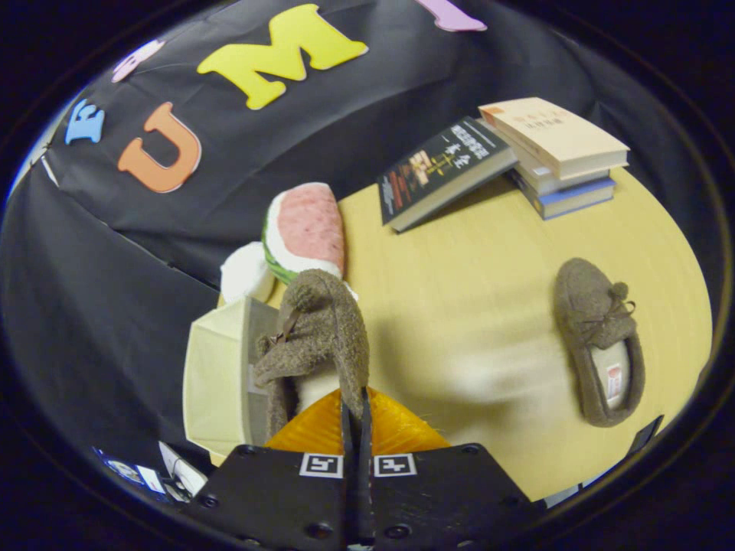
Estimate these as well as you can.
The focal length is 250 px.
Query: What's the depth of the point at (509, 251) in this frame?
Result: 31.8 cm
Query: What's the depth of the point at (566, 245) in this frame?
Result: 26.8 cm
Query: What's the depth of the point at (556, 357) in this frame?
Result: 20.8 cm
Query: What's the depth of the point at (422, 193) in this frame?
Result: 38.3 cm
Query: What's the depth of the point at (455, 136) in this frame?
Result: 36.6 cm
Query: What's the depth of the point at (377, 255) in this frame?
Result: 45.3 cm
